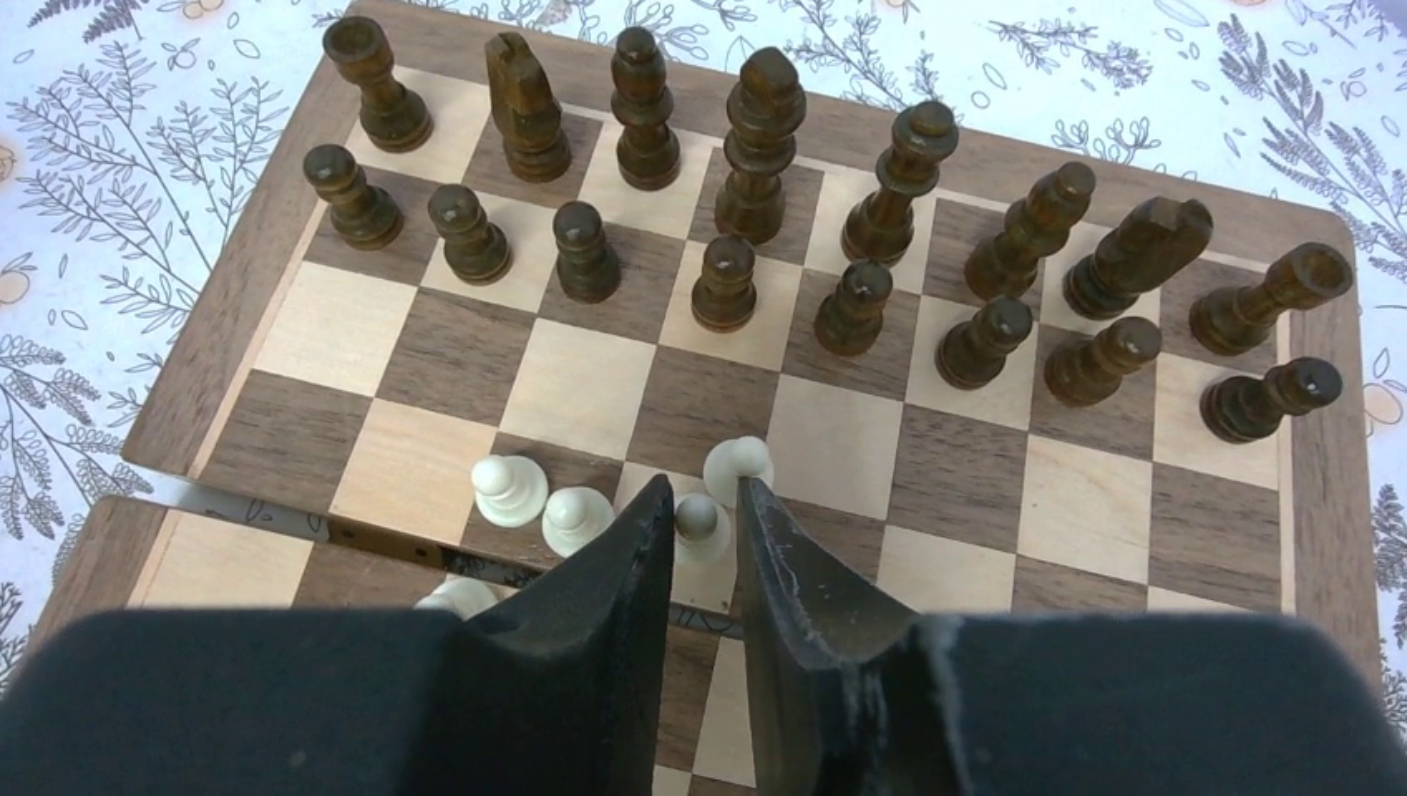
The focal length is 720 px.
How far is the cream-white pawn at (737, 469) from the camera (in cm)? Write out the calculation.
True size ≈ 1.6 cm
Edges: (706, 485), (768, 454)
Size in pixels = √((768 − 706)² + (485 − 454)²) = 69 px
Depth = focal length × true size ÷ size in pixels = 720 × 1.6 ÷ 69 = 16.7 cm
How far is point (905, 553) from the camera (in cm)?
16.2
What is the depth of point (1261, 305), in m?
0.166
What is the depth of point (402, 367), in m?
0.171
